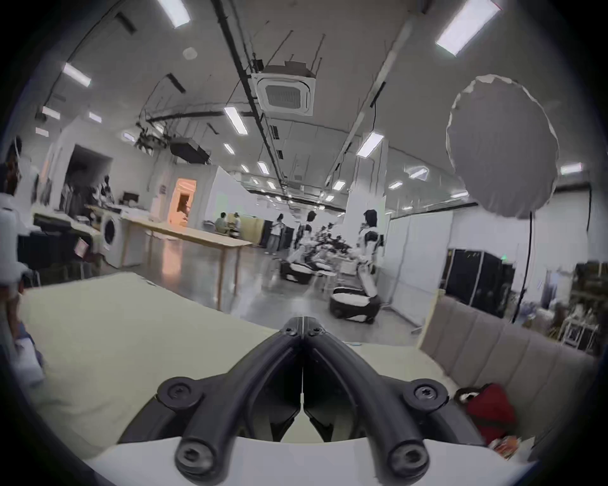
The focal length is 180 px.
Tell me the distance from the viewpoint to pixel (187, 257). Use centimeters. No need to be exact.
364 centimeters
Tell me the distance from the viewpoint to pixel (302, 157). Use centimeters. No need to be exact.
827 centimeters
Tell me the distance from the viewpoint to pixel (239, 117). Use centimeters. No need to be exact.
340 centimeters
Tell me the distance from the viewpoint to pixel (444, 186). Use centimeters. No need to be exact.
651 centimeters
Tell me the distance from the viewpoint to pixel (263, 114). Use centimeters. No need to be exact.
382 centimeters
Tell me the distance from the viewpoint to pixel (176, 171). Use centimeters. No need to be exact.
622 centimeters
